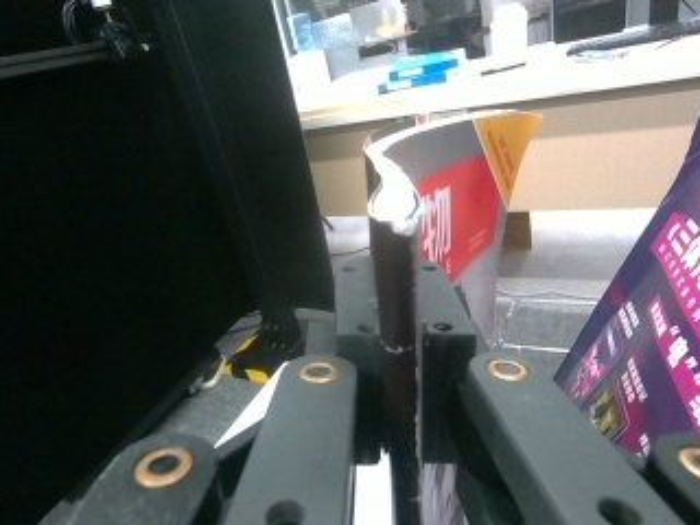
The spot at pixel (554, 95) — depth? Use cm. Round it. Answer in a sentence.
The camera is separated from the spot at pixel (554, 95) by 130 cm.
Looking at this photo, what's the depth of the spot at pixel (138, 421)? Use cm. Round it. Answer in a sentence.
Looking through the camera, the spot at pixel (138, 421) is about 135 cm away.
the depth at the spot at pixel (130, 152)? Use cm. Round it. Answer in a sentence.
The camera sees the spot at pixel (130, 152) at a depth of 124 cm.
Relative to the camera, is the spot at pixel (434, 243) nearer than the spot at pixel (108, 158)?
Yep
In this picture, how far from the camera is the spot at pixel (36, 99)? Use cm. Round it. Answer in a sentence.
The distance between the lens and the spot at pixel (36, 99) is 102 cm.
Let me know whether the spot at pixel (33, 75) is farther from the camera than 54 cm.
Yep
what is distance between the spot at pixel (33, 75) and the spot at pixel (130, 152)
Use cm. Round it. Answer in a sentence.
The distance of the spot at pixel (33, 75) from the spot at pixel (130, 152) is about 28 cm.
